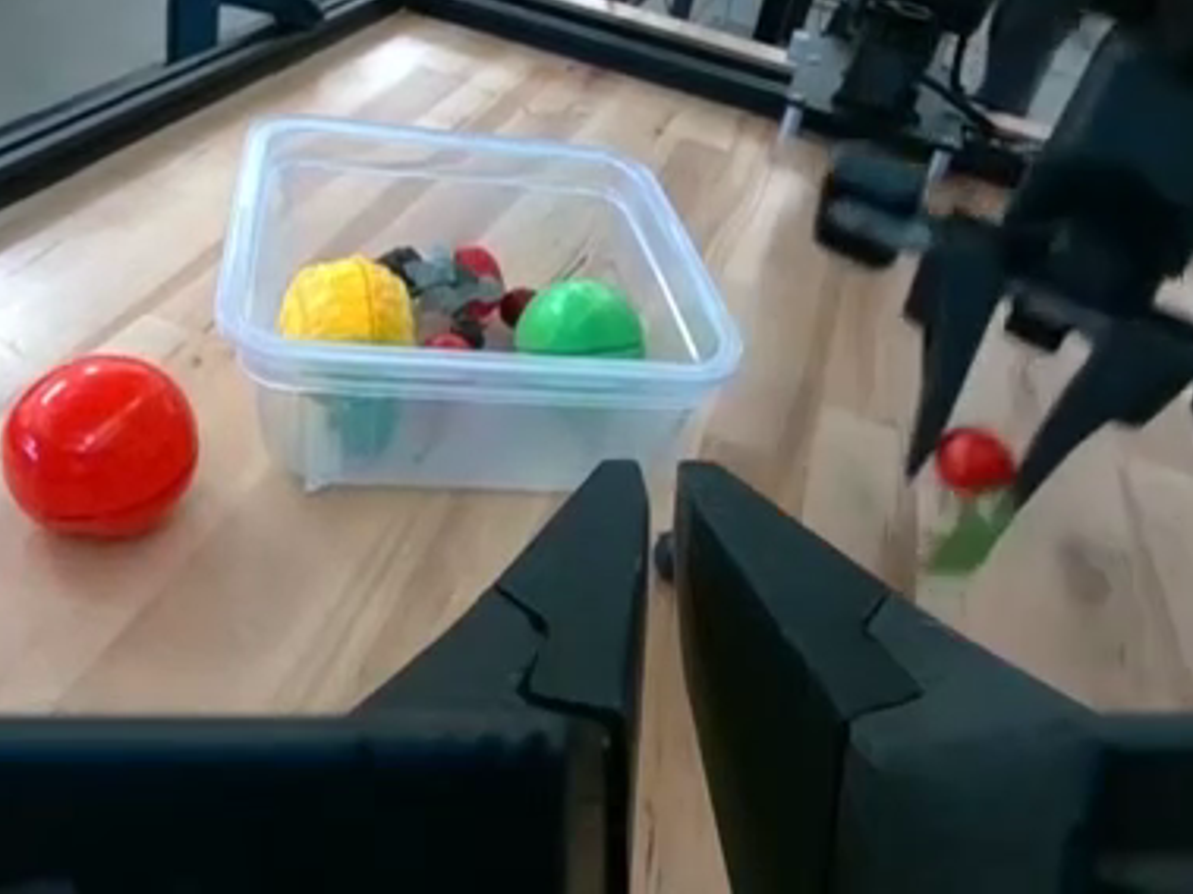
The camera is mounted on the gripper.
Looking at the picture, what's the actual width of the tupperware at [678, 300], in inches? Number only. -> 6.2
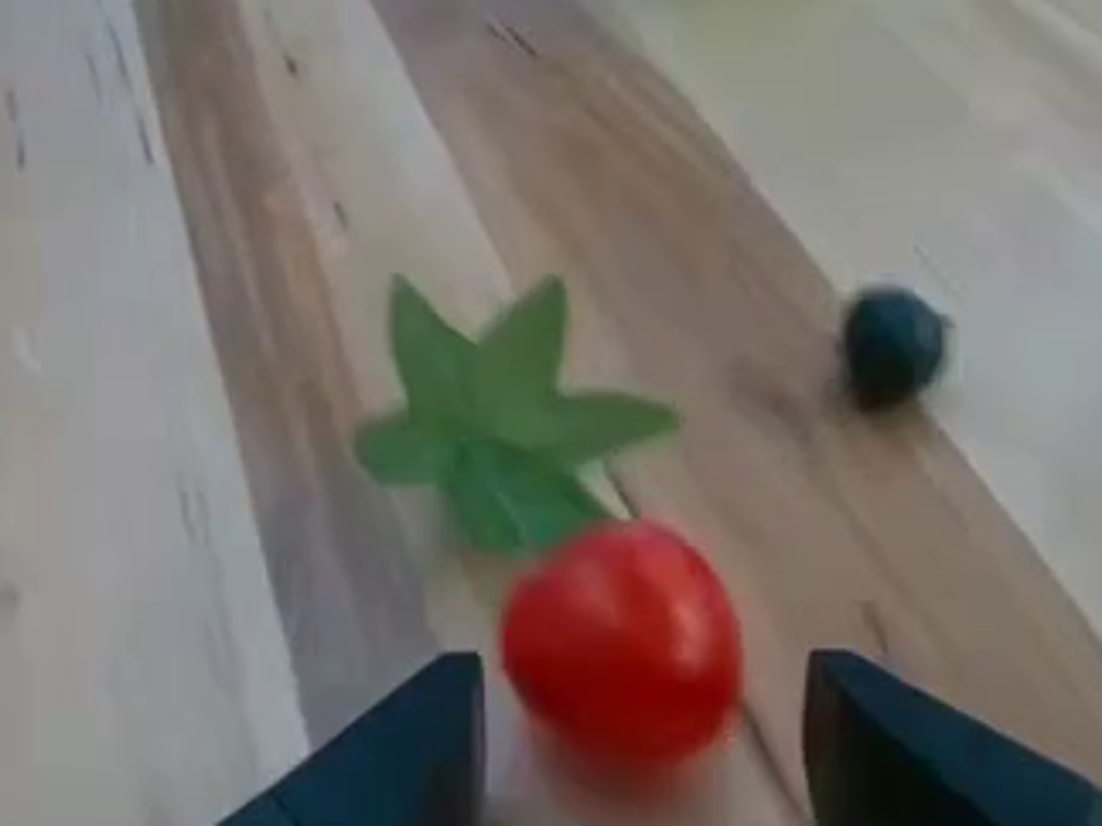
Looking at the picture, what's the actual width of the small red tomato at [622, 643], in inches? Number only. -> 0.9
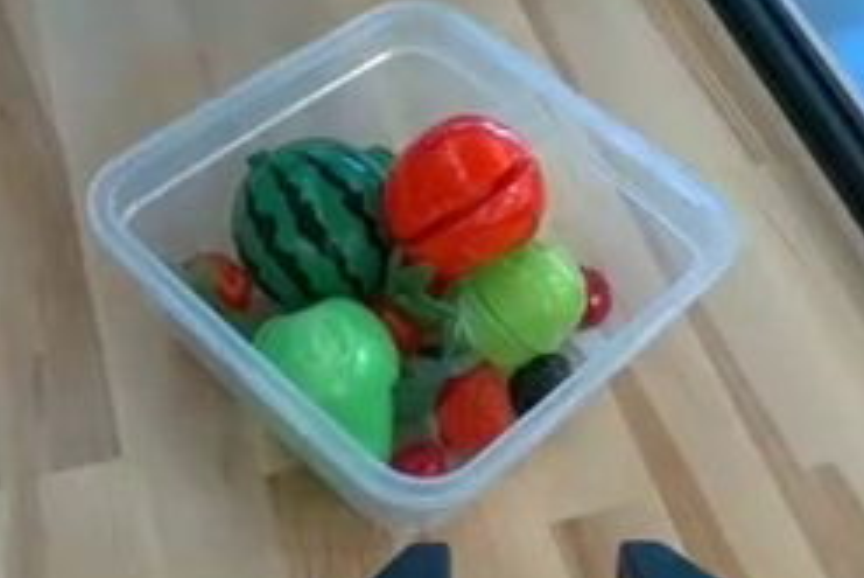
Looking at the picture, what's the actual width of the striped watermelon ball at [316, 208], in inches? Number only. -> 2.1
